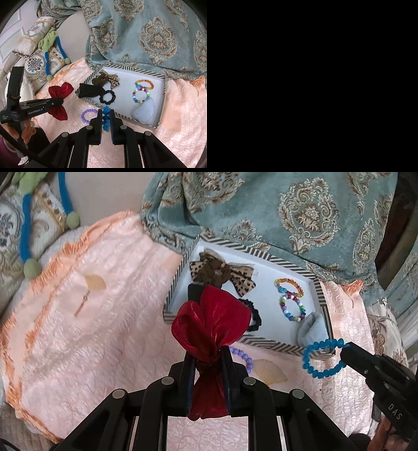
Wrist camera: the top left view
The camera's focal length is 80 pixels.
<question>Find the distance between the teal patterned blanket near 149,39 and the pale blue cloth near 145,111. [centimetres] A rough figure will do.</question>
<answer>34cm</answer>
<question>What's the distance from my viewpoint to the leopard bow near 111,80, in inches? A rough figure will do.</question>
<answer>13in</answer>
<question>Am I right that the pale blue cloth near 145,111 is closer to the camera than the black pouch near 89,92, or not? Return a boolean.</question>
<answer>true</answer>
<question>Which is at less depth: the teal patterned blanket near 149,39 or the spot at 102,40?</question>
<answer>the teal patterned blanket near 149,39</answer>
